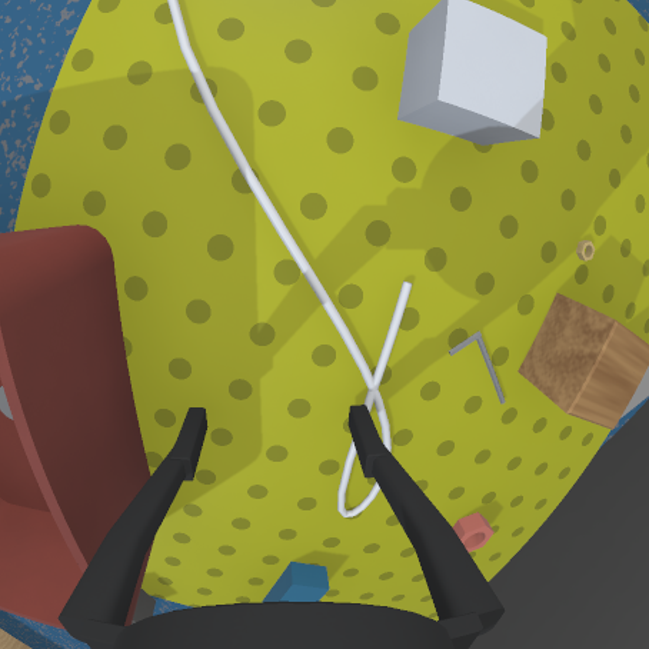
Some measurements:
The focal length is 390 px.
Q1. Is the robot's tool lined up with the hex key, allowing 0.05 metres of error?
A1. no

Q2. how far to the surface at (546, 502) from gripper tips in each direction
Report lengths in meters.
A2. 0.199 metres right, then 0.100 metres down, then 0.010 metres forward

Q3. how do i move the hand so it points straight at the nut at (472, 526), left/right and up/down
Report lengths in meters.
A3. 0.125 metres right, then 0.093 metres down

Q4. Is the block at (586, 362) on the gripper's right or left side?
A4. right

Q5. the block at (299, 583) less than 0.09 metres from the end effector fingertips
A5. no

